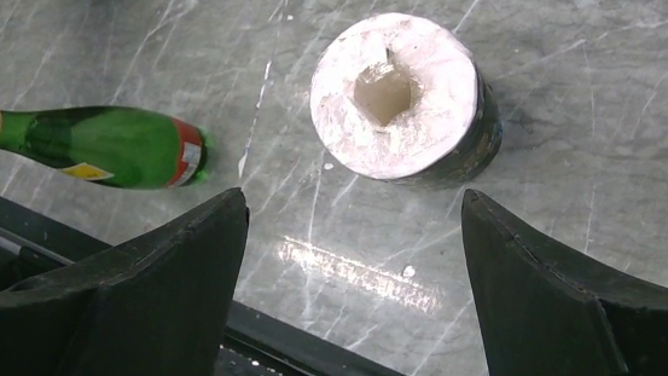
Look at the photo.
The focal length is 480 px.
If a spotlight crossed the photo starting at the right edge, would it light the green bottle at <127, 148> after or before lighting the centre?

after

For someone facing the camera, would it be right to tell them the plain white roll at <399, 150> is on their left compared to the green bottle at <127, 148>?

yes

